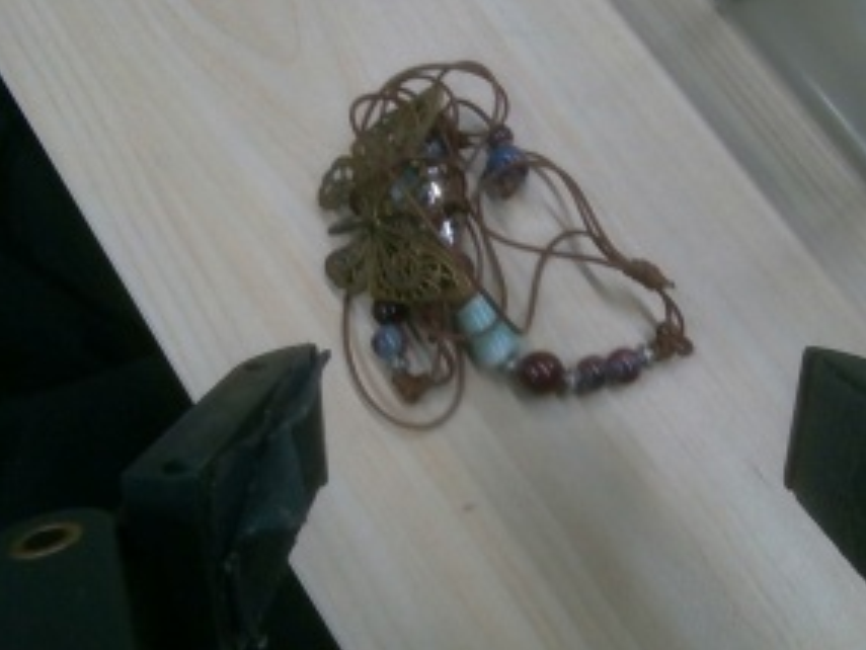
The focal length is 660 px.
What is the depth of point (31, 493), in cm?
20.4
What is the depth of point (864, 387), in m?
0.08
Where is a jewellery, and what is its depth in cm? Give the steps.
Position in the image: (417, 259)
Opposite edges: (326, 270), (589, 209)
Apparent size = √((589 − 326)² + (270 − 209)²) = 270 px
Real size ≈ 6.2 cm
Depth = focal length × real size / apparent size = 660 × 6.2 / 270 = 15.2 cm
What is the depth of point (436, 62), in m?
0.17
